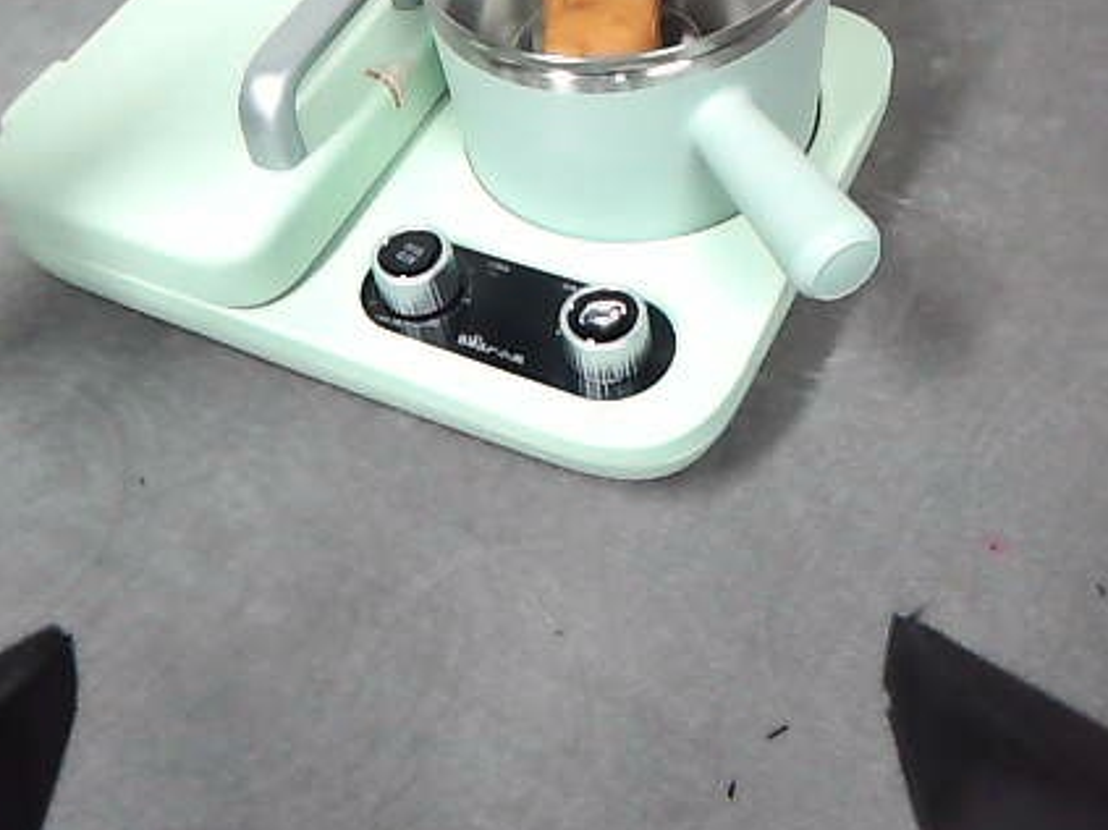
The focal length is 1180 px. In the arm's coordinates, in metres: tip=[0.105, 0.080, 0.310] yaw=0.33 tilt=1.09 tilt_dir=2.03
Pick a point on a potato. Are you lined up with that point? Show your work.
Potato: pixel (606, 3)
Going straight down, the gripper lands: below the picture
Gap right in the picture ≈ 0.013 m
Gap up in the picture ≈ 0.334 m
Picture right, in the arm's axes = (cos(yaw), sin(yaw)) = (cos(0.33), sin(0.33)) = (0.946, 0.324)
Picture up, in the arm's axes = (-sin(yaw), cos(yaw)) = (-0.324, 0.946)
Move = gap right · picture right + gap up · picture up = 0.013 · (0.946, 0.324) + 0.334 · (-0.324, 0.946) = (-0.096, 0.320) m
Goal = tip + move = (0.105, 0.080) + (-0.096, 0.320) = (0.009, 0.400) m
Distance to move = √((-0.096)² + 0.320²) = 0.334 m
Lined up (within 0.02 m)? 0.334 ≥ 0.02, so no
